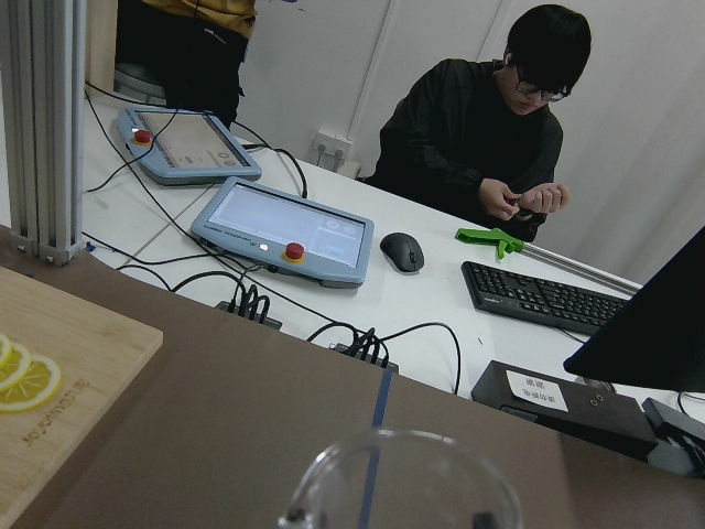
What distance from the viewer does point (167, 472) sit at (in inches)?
16.22

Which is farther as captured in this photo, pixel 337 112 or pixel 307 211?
pixel 337 112

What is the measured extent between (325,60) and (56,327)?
202.8cm

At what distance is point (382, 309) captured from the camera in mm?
838

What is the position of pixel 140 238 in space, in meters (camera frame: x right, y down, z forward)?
(-0.337, -0.038, 0.804)

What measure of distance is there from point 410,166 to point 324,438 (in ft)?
3.241

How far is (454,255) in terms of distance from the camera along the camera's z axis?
1.060m

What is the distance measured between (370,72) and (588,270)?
1.452 meters

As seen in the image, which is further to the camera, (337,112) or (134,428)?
(337,112)

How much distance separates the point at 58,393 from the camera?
418mm

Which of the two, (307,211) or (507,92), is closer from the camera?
(307,211)

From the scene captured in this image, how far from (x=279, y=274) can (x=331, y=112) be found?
170.6 cm

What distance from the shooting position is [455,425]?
1.784ft

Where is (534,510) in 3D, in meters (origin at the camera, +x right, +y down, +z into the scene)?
(0.174, 0.238, 0.488)

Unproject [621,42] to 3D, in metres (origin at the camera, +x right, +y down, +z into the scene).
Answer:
(1.087, -0.894, 2.060)

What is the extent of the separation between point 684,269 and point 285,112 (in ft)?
6.996

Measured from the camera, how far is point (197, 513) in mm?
394

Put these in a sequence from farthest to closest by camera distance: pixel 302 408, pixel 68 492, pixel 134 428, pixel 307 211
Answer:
pixel 307 211 → pixel 302 408 → pixel 134 428 → pixel 68 492

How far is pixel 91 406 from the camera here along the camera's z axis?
0.418 meters

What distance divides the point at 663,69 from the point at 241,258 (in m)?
2.077

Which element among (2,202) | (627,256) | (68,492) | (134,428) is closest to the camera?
(68,492)

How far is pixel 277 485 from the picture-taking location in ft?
1.416

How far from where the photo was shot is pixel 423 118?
138.7cm
